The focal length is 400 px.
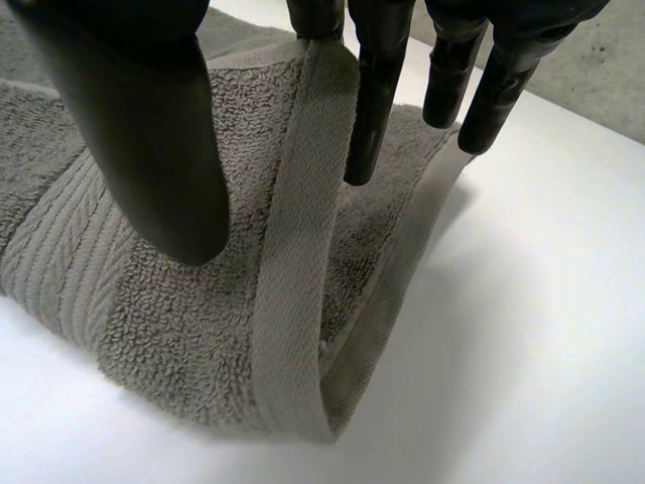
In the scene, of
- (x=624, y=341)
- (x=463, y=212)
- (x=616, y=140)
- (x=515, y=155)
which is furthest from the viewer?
(x=616, y=140)

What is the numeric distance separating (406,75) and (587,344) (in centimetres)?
38.6

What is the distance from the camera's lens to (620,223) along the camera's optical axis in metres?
0.347

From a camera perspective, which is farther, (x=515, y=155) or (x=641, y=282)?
(x=515, y=155)

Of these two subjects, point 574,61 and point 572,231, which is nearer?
point 572,231

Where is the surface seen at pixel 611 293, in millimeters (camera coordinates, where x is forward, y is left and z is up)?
(281, -209, -39)

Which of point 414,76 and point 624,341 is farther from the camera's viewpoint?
point 414,76

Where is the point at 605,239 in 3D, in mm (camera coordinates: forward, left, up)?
(326, -237, -1)

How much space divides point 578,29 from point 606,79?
0.239ft

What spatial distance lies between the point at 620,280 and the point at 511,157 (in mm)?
152

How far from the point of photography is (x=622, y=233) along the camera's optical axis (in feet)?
1.102

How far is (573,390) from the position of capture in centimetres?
22.2

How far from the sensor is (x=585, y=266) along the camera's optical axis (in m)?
0.297

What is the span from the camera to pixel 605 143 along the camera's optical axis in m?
0.467

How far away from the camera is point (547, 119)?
0.487 meters

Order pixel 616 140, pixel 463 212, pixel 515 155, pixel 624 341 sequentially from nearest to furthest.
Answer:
pixel 624 341
pixel 463 212
pixel 515 155
pixel 616 140

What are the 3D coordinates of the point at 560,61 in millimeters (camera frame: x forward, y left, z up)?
(530, -326, 240)

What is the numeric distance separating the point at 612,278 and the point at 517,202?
0.090 meters

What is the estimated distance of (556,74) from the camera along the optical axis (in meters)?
0.539

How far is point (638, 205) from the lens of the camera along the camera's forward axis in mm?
374

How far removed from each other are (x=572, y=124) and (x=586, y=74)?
0.083 metres

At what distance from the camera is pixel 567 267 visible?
0.294m

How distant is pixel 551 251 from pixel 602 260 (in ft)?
0.140
